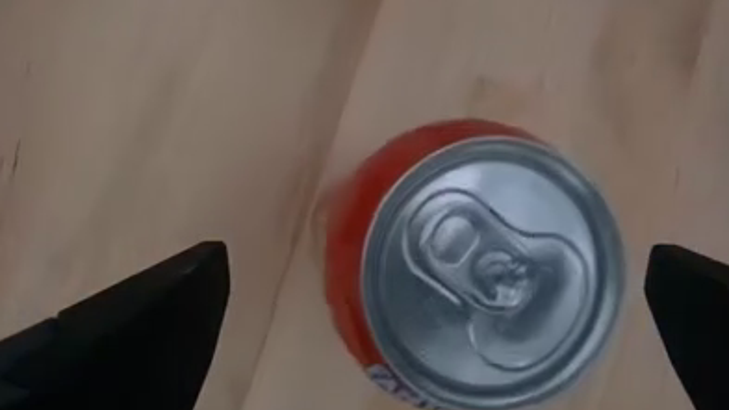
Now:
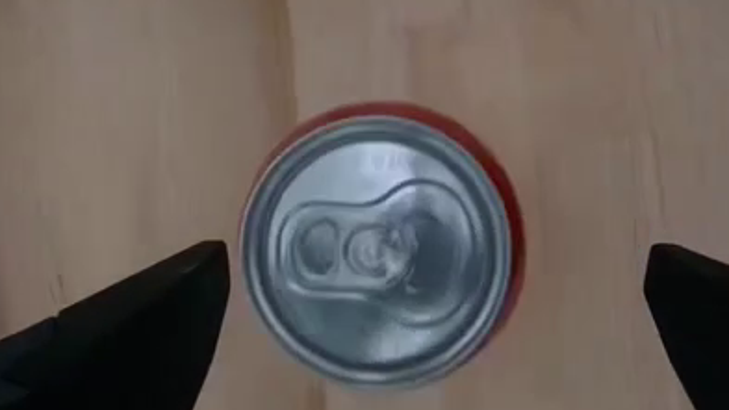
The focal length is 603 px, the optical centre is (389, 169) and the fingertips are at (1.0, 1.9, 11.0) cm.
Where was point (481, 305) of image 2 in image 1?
[546, 377]
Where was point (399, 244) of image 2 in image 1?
[521, 281]
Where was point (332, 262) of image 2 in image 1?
[455, 258]
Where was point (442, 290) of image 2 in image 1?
[521, 340]
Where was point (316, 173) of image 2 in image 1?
[485, 172]
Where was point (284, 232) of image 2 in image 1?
[431, 202]
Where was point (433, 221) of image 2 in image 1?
[557, 281]
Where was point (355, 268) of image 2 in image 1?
[473, 276]
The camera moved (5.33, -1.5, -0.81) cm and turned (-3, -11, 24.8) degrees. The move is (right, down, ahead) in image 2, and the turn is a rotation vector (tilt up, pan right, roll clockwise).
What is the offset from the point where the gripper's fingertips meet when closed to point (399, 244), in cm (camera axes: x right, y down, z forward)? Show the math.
Match in image 1: (521, 281)
Lens distortion: small
Corrected for the turn = (521, 281) rotated by (3, 11, -24.8) degrees = (676, 161)
Disparity in x = 676 − 399 = 277 px
Pixels from centre = 676 − 389 = 287 px
Depth = (focal length × move right − pixels from centre × move ahead) / disparity = (603 × 5.33 − 287 × (-0.81)) / 277 = (3213.99 − (-232.47)) / 277 = 3446.46 / 277 = 12.4 cm
Right of the camera = (x − centre x) × depth / focal length = (399 − 389) × 12.4 / 603 = 0.2 cm
Down from the camera = (y − centre y) × depth / focal length = (244 − 169) × 12.4 / 603 = 1.5 cm
From the fingertips = (right, down, depth) − fingertips = (0.2, 1.5, 12.4) − (1.0, 1.9, 11.0) = (-0.8, -0.4, 1.4) cm
Is that point where the fingertips would close? maybe
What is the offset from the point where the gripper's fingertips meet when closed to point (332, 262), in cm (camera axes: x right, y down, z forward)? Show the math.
Match in image 1: (455, 258)
Lens distortion: small
Corrected for the turn = (455, 258) rotated by (3, 11, -24.8) degrees = (598, 167)
Disparity in x = 598 − 332 = 266 px
Pixels from centre = 598 − 389 = 209 px
Depth = (focal length × move right − pixels from centre × move ahead) / disparity = (603 × 5.33 − 209 × (-0.81)) / 266 = (3213.99 − (-169.29)) / 266 = 3383.28 / 266 = 12.7 cm
Right of the camera = (x − centre x) × depth / focal length = (332 − 389) × 12.7 / 603 = -1.2 cm
Down from the camera = (y − centre y) × depth / focal length = (262 − 169) × 12.7 / 603 = 2.0 cm
From the fingertips = (right, down, depth) − fingertips = (-1.2, 2.0, 12.7) − (1.0, 1.9, 11.0) = (-2.2, 0.1, 1.7) cm
Is that point where the fingertips would close? no
